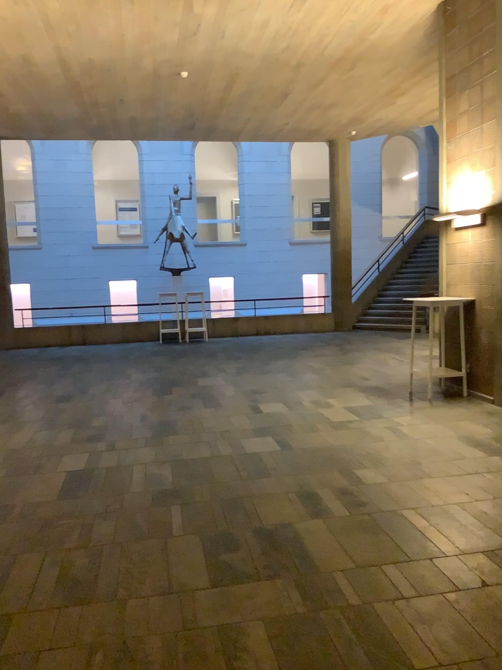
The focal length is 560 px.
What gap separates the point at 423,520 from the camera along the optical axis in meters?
3.37

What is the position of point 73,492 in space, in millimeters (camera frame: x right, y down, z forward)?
(-1256, 1168, 3959)

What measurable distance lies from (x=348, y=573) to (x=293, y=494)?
3.43ft

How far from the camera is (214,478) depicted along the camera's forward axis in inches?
164

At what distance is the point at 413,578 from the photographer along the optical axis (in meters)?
2.75

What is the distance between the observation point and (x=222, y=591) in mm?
2691

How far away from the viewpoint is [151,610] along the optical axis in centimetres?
257

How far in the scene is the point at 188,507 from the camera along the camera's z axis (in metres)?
3.67

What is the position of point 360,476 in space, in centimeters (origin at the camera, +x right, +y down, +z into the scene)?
(82, 110, 412)

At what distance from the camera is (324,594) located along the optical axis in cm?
264

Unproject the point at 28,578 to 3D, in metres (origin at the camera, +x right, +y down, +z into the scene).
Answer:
(-1.13, 1.29, 2.86)

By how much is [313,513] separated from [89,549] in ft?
4.50

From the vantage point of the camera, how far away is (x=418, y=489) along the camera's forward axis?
3.84m

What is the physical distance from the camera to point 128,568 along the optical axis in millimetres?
2934
